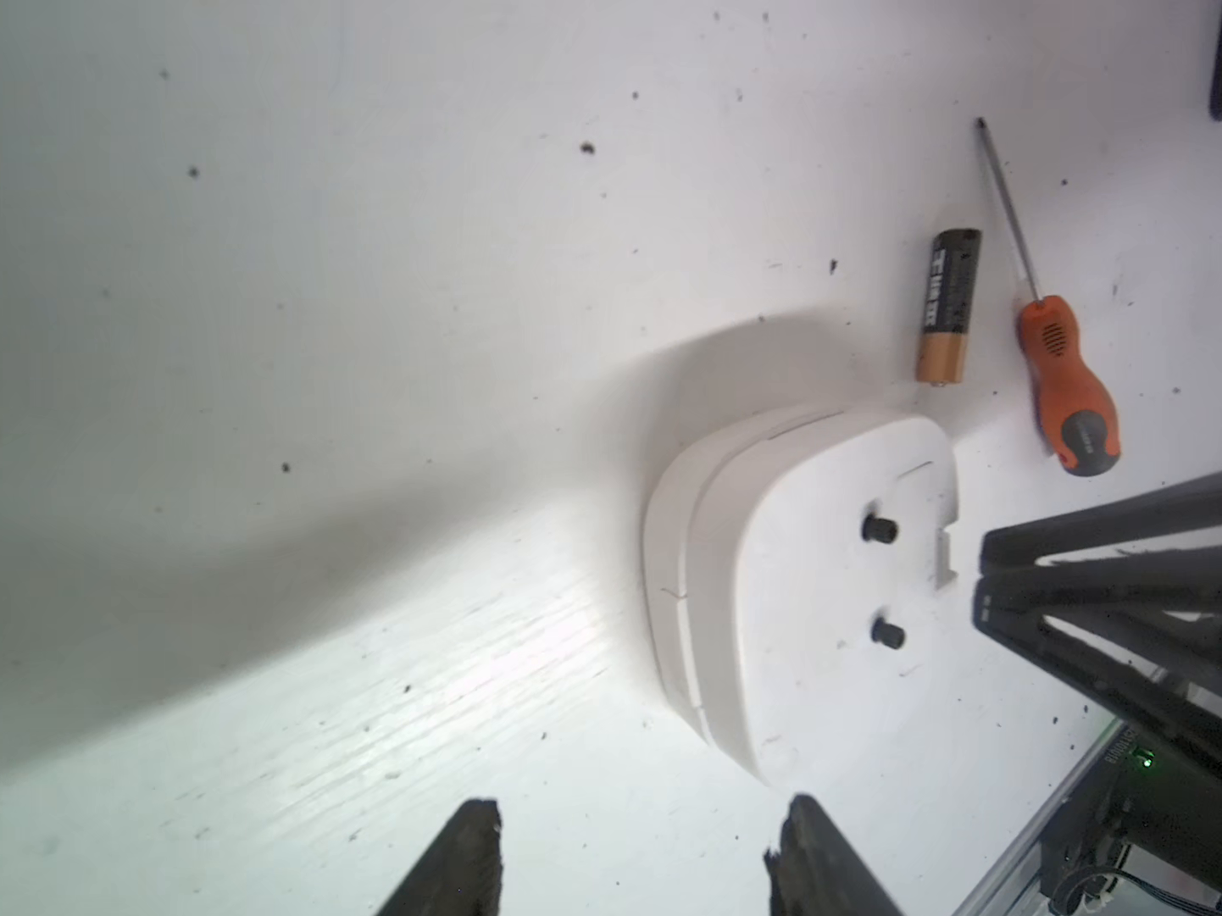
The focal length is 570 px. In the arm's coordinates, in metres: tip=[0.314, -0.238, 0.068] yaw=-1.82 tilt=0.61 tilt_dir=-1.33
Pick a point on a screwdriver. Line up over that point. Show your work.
Screwdriver: pixel (1074, 400)
Spot straight below the gripper: (524, 677)
Offset right in the image ≈ 0.239 m
Offset up in the image ≈ 0.061 m
Image right, in the arm's axes = (cos(yaw), sin(yaw)) = (cos(-1.82), sin(-1.82)) = (-0.247, -0.969)
Image up, in the arm's axes = (-sin(yaw), cos(yaw)) = (0.969, -0.247)
Move = offset right · image right + offset up · image up = 0.239 · (-0.247, -0.969) + 0.061 · (0.969, -0.247) = (0.000, -0.247) m
New position = tip + move = (0.314, -0.238) + (0.000, -0.247) = (0.314, -0.485) m
Length of the move = √(0.000² + (-0.247)²) = 0.247 m
Lined up to begin with (within 0.02 m)? 0.247 ≥ 0.02, so no
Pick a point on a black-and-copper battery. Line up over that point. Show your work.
Black-and-copper battery: pixel (955, 252)
Spot straight below the gripper: (524, 677)
Offset right in the image ≈ 0.152 m
Offset up in the image ≈ 0.108 m
Image right, in the arm's axes = (cos(yaw), sin(yaw)) = (cos(-1.82), sin(-1.82)) = (-0.247, -0.969)
Image up, in the arm's axes = (-sin(yaw), cos(yaw)) = (0.969, -0.247)
Move = offset right · image right + offset up · image up = 0.152 · (-0.247, -0.969) + 0.108 · (0.969, -0.247) = (0.067, -0.174) m
New position = tip + move = (0.314, -0.238) + (0.067, -0.174) = (0.381, -0.412) m
Length of the move = √(0.067² + (-0.174)²) = 0.186 m
Lined up to begin with (within 0.02 m)? 0.186 ≥ 0.02, so no
